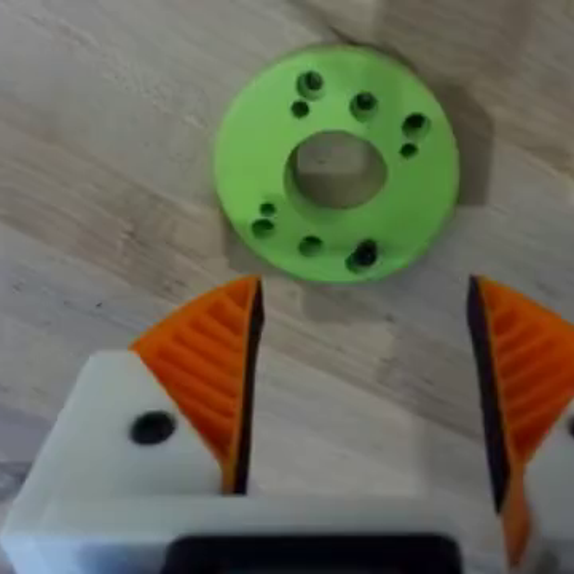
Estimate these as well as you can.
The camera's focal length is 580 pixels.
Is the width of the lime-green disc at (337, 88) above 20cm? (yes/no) No
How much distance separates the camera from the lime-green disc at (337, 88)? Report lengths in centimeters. 19.6
